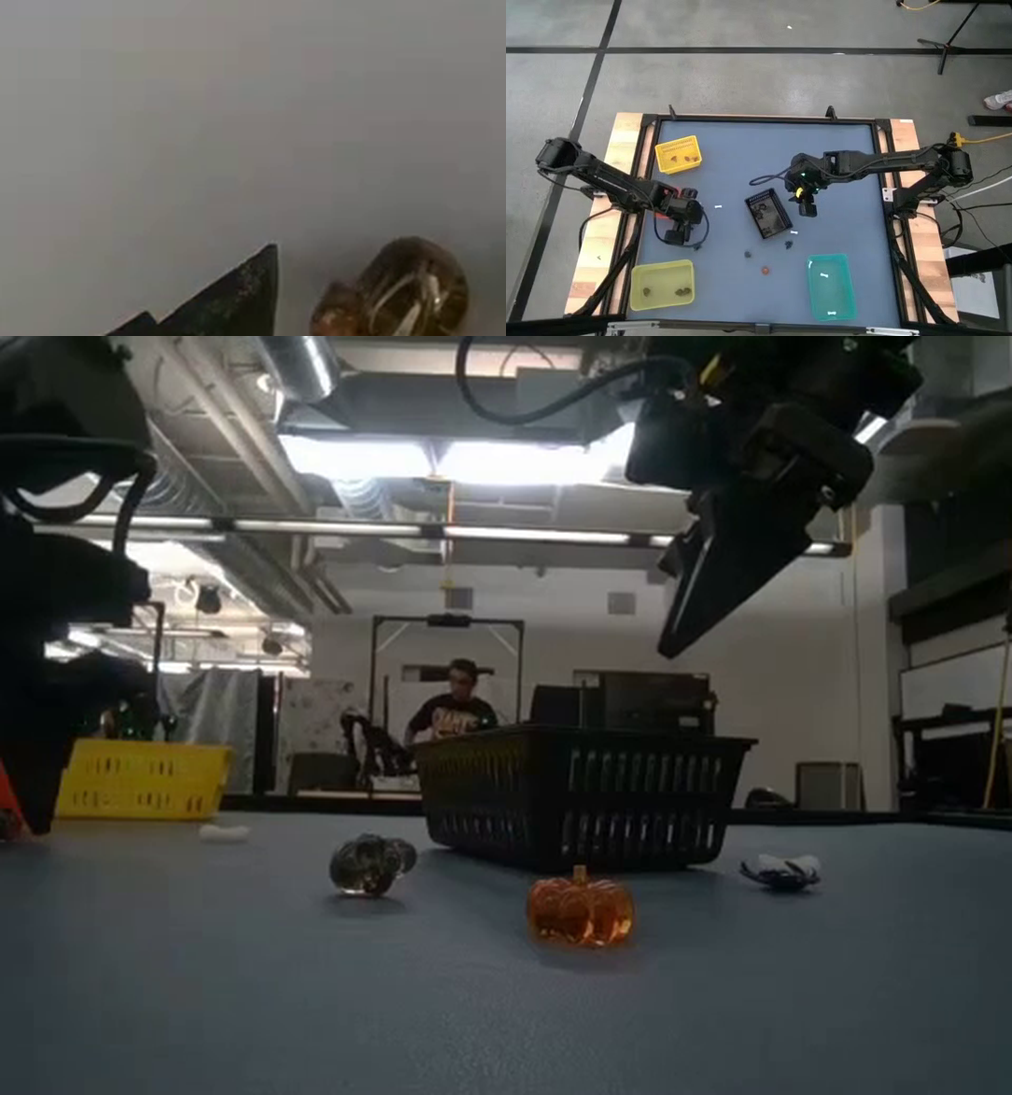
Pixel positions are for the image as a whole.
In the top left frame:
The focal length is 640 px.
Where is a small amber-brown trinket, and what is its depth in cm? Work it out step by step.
Position in the image: (392, 311)
Edge pixels: (351, 281), (460, 327)
Size in the image = √((460 − 351)² + (327 − 281)²) = 118 px
Real size ≈ 1.8 cm
Distance from the camera = focal length × real size / size in the image = 640 × 1.8 / 118 = 9.8 cm
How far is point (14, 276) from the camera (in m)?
0.114
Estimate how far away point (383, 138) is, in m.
0.110
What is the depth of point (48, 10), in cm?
11.1
